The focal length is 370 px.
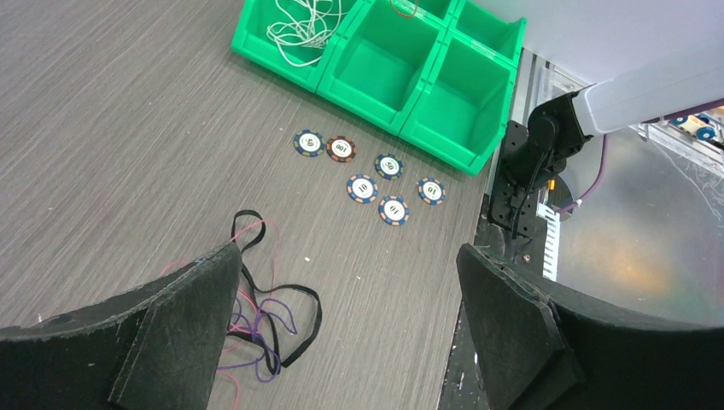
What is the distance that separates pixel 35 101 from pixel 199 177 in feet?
0.617

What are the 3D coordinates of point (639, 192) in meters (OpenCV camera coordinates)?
(0.485, -0.023, 0.637)

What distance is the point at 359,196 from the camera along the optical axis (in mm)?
464

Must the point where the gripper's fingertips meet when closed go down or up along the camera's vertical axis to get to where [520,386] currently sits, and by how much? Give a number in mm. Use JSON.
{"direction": "down", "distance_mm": 29}

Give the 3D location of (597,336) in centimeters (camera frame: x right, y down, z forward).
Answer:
(4.2, 2.4, 6.6)

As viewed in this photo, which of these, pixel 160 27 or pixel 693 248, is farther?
pixel 693 248

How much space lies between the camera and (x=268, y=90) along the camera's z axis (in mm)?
492

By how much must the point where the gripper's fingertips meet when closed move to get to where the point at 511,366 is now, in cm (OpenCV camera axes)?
(4.4, 2.5, -4.9)

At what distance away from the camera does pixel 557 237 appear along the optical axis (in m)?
0.536

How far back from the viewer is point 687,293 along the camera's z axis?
0.568 m

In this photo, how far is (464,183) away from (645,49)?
45.0cm

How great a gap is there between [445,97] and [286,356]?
0.445 metres

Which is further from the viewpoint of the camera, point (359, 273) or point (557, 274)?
point (557, 274)

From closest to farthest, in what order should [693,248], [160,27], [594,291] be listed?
[160,27]
[594,291]
[693,248]

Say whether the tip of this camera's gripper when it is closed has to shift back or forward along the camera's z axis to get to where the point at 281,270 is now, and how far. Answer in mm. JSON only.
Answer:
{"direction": "forward", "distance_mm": 249}

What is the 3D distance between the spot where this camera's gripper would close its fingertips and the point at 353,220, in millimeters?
300

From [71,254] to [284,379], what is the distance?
0.769 feet

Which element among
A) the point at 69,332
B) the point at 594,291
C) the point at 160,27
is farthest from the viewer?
the point at 594,291

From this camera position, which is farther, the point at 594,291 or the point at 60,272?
the point at 594,291

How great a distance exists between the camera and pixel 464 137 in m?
0.566

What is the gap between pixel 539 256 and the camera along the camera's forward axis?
509 millimetres

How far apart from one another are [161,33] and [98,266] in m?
0.313

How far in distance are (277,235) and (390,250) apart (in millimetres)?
135

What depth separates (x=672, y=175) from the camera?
2.257 ft

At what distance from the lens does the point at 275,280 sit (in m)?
0.392

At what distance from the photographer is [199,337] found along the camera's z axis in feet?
0.349

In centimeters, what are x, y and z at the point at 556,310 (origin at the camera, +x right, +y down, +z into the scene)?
(4.3, 2.3, 8.1)
